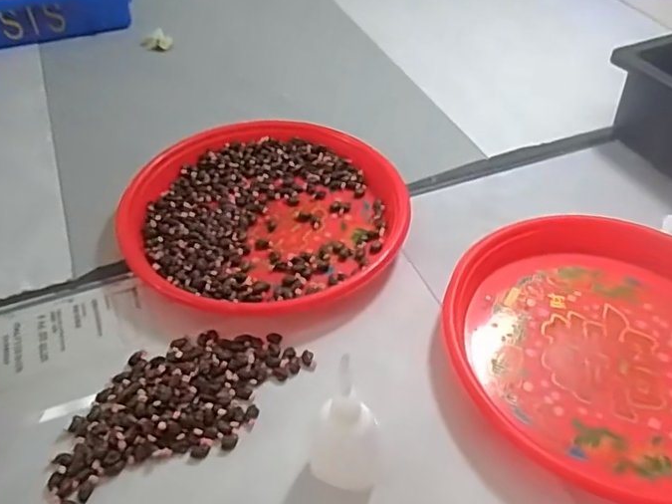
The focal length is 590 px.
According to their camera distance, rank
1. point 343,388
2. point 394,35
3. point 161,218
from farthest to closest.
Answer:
point 394,35 → point 161,218 → point 343,388

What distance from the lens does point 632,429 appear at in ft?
1.258

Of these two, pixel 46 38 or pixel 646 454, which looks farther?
pixel 46 38

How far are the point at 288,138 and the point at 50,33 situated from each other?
36.0cm

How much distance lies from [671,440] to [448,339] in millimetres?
155

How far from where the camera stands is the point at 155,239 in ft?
1.594

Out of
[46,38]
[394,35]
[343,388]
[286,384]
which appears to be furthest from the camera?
[394,35]

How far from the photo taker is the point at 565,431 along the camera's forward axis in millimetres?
382

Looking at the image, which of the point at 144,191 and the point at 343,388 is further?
the point at 144,191

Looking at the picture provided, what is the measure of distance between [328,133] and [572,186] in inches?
9.72

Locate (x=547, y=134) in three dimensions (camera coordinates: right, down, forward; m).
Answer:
(0.225, -0.125, 0.617)

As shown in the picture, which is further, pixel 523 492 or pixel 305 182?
pixel 305 182

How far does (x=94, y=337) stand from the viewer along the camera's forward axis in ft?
1.412

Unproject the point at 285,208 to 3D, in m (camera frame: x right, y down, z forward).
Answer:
(-0.046, -0.039, 0.530)

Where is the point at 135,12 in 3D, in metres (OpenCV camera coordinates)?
(-0.264, -0.316, 0.776)

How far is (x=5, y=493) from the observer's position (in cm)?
34.9

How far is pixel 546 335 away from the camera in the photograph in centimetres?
43.4

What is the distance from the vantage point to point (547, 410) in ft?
1.286

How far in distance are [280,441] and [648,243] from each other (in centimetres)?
32.0

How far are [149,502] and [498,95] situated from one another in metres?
0.557

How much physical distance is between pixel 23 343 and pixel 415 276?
29.6 cm

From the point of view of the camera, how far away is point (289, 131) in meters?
0.581

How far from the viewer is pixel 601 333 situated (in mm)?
436
